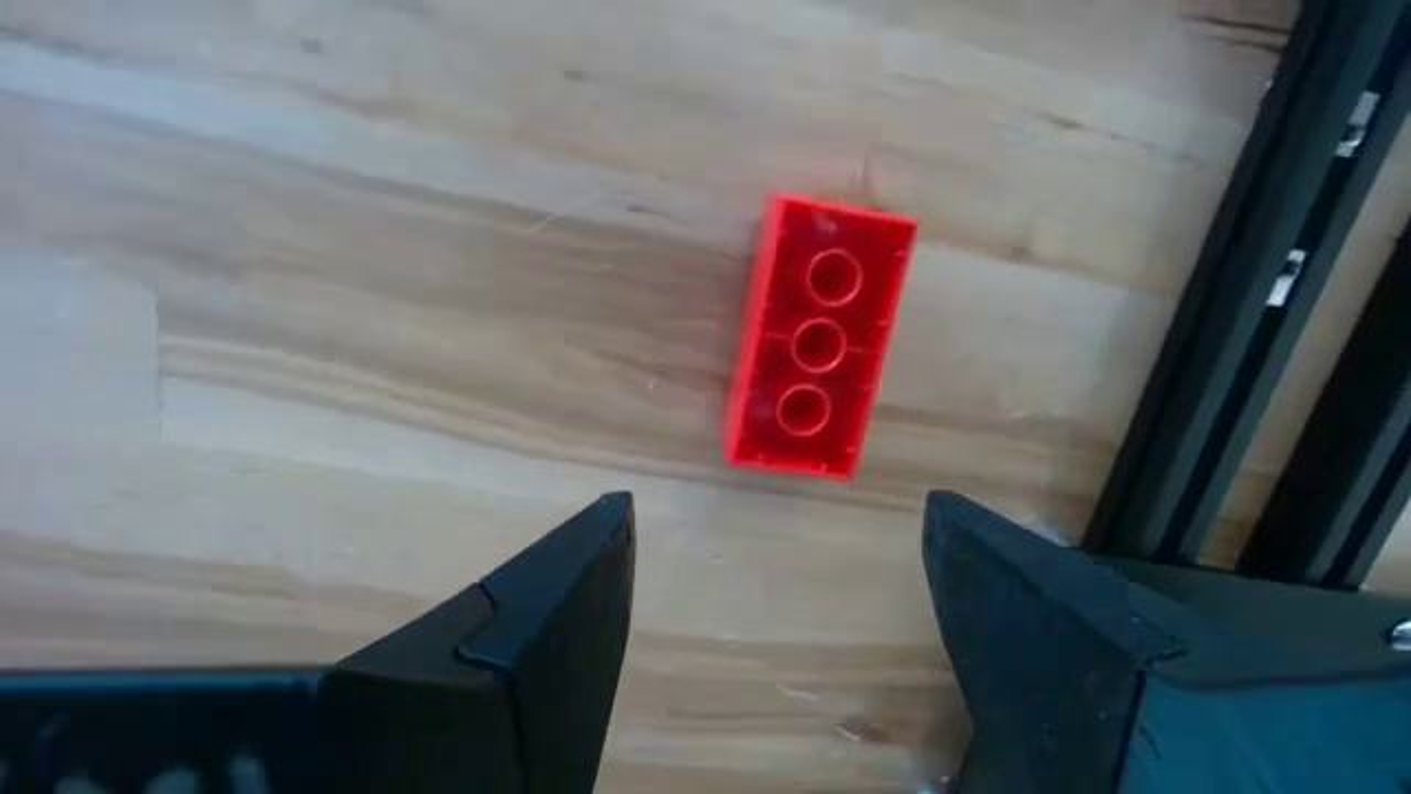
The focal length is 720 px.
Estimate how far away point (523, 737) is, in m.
0.06
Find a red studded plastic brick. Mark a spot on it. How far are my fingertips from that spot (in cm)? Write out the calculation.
Where the fingertips would meet: pixel (789, 521), depth: about 10.9 cm
Red studded plastic brick: pixel (834, 250), depth: about 16.0 cm
Ahead = object depth - fingertip depth = 16.0 - 10.9 = 5.1 cm
Right of the fingertips: about 1.5 cm
Down from the fingertips: about -5.2 cm
Straight-line distance = sqrt(ahead^2 + right^2 + down^2) = sqrt(5.1^2 + 1.5^2 + (-5.2)^2) = 7.4 cm
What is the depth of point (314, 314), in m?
0.18
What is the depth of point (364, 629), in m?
0.20
